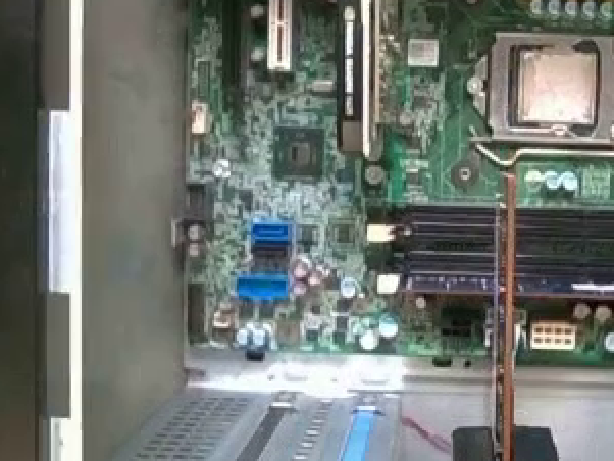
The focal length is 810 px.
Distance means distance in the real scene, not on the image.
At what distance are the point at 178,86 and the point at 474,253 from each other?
14.4cm

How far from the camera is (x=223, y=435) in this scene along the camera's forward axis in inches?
12.48

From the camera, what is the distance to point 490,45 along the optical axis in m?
0.336

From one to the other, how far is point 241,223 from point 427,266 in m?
0.084

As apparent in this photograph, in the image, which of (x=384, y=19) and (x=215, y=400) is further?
(x=215, y=400)

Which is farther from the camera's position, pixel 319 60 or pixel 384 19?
pixel 319 60

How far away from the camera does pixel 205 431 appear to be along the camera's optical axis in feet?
1.058

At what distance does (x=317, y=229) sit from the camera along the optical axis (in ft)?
1.170

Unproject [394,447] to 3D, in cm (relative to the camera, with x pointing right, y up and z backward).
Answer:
(3.5, -8.5, -31.6)

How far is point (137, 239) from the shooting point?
0.317m

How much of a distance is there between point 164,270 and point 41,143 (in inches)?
5.53

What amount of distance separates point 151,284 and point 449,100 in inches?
5.67

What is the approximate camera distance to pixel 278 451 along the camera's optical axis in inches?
11.76

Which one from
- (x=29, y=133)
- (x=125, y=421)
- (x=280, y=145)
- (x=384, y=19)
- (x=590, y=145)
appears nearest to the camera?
(x=29, y=133)

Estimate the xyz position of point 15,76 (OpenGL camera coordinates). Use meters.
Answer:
(-0.069, 0.037, -0.206)

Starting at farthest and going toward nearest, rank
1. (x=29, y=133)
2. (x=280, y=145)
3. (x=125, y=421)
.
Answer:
1. (x=280, y=145)
2. (x=125, y=421)
3. (x=29, y=133)

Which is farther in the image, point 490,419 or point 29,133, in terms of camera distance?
point 490,419

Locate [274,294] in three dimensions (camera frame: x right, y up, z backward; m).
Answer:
(-0.013, -0.028, -0.358)

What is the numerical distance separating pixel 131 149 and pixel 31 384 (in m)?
0.116

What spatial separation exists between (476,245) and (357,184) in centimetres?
5.8

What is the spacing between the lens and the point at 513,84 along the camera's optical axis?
33.2 cm

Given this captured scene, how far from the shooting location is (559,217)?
0.333 metres

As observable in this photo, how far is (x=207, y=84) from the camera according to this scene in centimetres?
35.9
